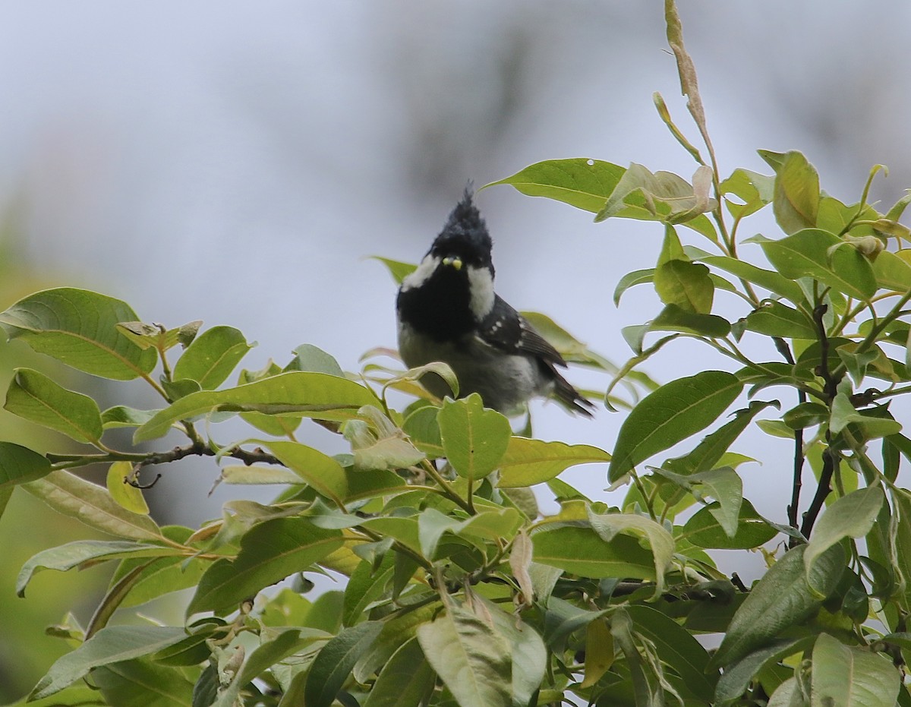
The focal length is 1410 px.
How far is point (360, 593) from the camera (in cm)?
49.3
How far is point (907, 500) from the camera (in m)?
0.473
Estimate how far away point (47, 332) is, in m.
0.496
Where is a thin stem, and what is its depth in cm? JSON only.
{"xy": [159, 457], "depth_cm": 50.6}
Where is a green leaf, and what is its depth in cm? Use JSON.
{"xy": [268, 400], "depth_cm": 46.9}
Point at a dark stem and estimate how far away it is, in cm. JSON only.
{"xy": [829, 450], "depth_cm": 48.0}
